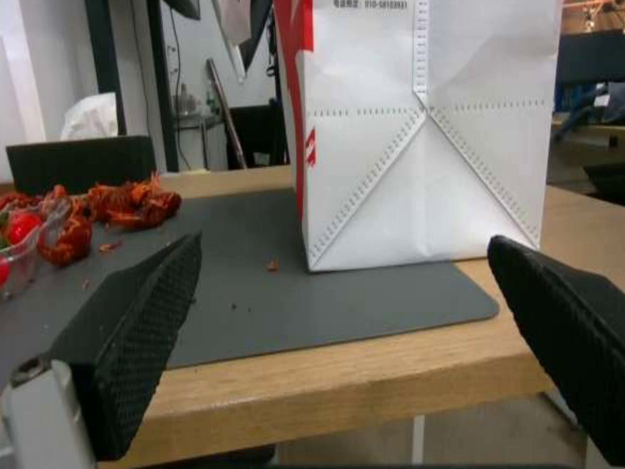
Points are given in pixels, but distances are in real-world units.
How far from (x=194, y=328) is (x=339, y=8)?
7.79 inches

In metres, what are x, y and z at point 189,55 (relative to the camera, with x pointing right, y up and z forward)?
(-0.936, 1.024, 2.604)

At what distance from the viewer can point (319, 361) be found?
0.20m

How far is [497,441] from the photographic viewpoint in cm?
115.0

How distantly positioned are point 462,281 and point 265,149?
103.68 inches

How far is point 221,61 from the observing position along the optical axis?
2.68m

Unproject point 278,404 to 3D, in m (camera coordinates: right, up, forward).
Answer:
(-0.018, -0.065, 0.178)

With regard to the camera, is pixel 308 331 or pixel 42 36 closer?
pixel 308 331

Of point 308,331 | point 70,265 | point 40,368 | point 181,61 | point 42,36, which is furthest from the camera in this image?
point 181,61

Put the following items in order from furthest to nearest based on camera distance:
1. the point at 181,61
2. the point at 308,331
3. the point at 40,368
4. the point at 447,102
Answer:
the point at 181,61, the point at 447,102, the point at 308,331, the point at 40,368

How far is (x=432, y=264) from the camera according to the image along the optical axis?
290 mm

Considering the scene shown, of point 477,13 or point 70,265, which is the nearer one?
point 477,13

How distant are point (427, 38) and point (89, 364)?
26.2 cm

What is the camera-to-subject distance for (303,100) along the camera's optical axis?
0.26m

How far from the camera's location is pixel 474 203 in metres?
0.28

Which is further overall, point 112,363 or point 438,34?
point 438,34

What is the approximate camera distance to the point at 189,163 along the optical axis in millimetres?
1843

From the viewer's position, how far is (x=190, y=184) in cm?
71.4

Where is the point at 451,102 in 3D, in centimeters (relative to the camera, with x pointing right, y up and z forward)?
(10.8, 7.7, 26.6)

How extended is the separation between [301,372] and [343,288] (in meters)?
0.08

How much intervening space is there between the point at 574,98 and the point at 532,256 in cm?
146.8

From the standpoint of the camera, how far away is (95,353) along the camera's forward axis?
0.234 feet

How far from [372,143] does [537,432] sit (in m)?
1.28
